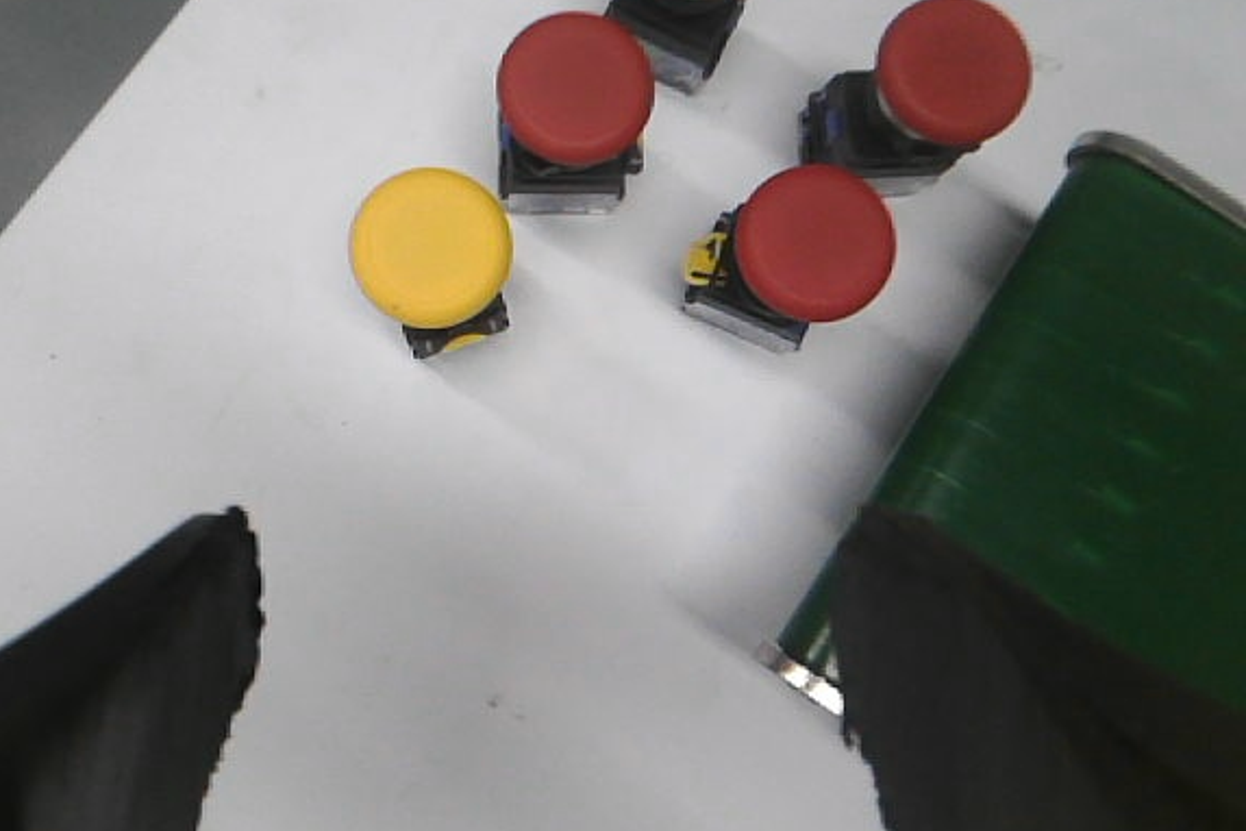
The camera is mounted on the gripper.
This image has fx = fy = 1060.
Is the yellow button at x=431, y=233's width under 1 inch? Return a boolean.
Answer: False
